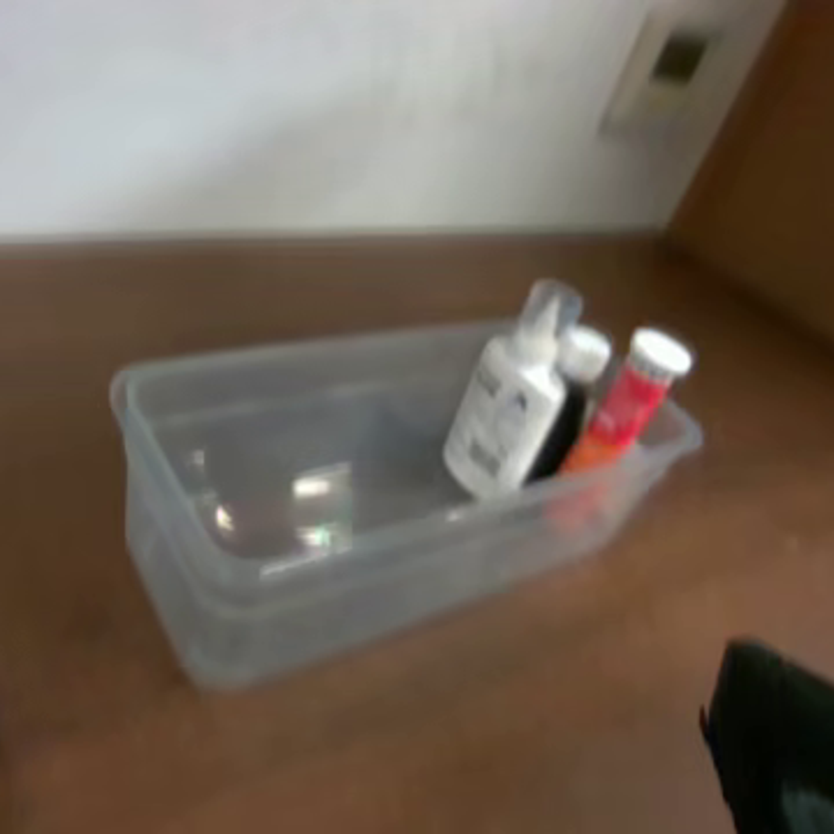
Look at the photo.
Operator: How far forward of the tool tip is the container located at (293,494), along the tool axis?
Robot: 31.8 centimeters
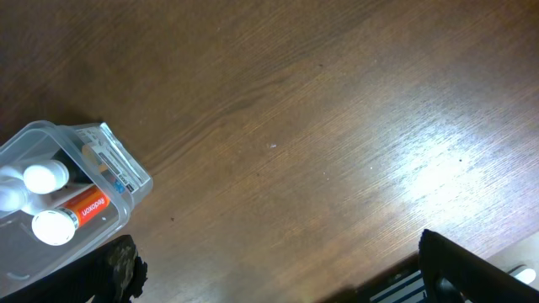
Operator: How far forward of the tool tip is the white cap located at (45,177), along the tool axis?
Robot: 14.6 centimeters
